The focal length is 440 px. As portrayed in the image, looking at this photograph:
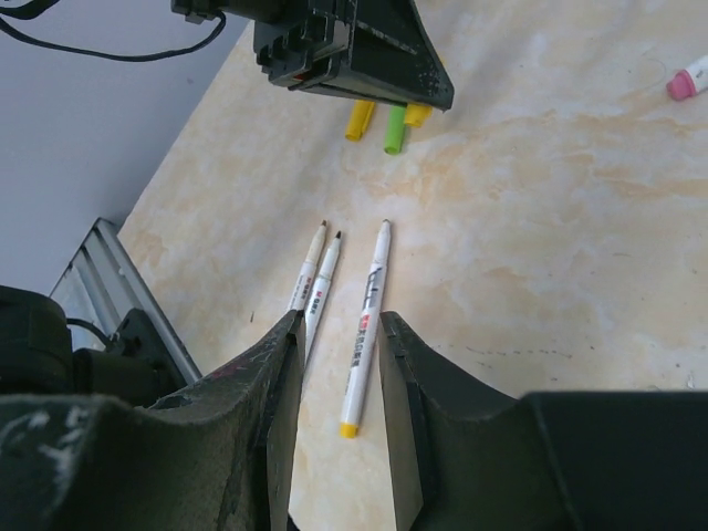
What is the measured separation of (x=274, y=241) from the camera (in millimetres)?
337

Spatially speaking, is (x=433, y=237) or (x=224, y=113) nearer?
(x=433, y=237)

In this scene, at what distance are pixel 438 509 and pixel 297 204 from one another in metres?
0.289

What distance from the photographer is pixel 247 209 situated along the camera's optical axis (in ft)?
1.224

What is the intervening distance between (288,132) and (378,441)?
0.874ft

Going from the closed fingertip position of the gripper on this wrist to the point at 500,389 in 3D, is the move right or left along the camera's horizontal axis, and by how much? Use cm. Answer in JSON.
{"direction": "right", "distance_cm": 7.3}

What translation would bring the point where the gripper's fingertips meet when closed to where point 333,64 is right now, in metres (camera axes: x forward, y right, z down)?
(0.038, -0.005, -0.109)

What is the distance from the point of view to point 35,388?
24.5cm

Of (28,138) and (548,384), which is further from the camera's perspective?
(28,138)

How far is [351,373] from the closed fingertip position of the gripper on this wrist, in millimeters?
109

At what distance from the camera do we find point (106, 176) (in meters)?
0.542

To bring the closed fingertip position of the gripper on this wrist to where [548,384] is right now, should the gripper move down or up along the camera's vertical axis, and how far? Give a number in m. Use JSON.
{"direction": "down", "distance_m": 0.031}

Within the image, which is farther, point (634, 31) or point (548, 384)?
point (634, 31)

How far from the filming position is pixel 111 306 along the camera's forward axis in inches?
18.07

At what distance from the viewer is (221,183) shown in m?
0.413

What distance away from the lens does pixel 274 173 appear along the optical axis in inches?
14.44

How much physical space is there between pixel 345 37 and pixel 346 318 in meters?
0.157

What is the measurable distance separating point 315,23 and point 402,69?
60 mm

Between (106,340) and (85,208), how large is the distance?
22.7 centimetres

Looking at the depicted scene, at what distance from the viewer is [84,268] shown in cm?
53.2

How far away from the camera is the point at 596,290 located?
0.634 feet

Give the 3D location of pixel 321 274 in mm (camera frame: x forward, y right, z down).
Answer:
(284, -21, 4)

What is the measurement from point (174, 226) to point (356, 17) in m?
0.316

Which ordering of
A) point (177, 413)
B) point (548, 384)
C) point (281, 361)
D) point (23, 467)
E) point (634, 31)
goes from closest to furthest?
point (23, 467), point (177, 413), point (281, 361), point (548, 384), point (634, 31)

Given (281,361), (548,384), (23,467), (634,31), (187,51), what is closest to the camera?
(23,467)

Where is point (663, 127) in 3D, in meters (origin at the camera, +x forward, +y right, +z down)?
(0.200, 0.144, -0.066)

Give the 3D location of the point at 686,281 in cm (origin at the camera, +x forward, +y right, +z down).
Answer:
(17.5, 13.6, 0.5)
